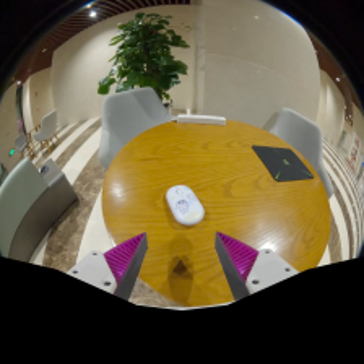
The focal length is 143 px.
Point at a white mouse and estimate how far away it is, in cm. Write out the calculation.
Location: (182, 204)
Edges: (172, 211), (197, 198)
Span in the image = sqrt((197 - 172)^2 + (211 - 198)^2) = 28 px
True span: about 5.5 cm
Depth = focal length * true span / span in the image = 143 * 5.5 / 28 = 28.1 cm
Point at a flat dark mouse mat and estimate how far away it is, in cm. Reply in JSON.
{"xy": [282, 163], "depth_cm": 41.9}
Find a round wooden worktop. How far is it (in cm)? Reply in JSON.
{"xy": [228, 198], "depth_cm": 31.5}
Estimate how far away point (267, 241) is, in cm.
23.3
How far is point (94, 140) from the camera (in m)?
2.243
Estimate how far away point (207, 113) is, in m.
1.025
